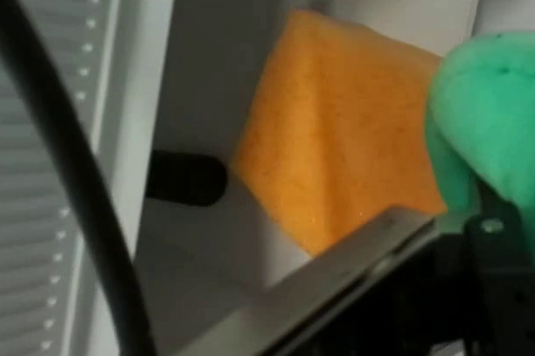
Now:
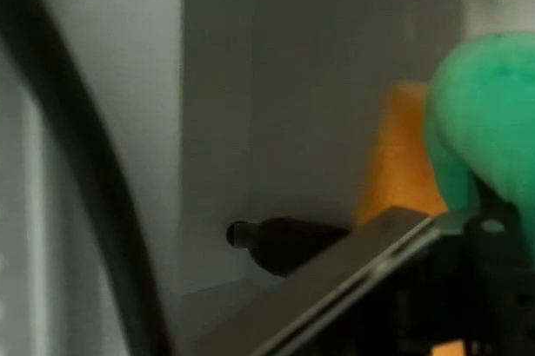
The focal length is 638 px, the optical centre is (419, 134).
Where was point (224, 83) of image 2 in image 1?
hidden
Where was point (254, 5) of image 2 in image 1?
out of view
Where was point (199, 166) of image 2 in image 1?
hidden
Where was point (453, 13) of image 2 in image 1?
out of view
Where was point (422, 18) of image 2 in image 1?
out of view
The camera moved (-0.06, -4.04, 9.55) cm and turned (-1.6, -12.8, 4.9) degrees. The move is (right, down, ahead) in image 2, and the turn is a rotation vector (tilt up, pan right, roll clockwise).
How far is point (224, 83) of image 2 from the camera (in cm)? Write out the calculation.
Same point in image 1: hidden, so can't triangulate
Depth by eye ~ 38.7 cm
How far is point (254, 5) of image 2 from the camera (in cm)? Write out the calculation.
Same point in image 1: out of view, so can't triangulate
Depth by eye ~ 39.0 cm
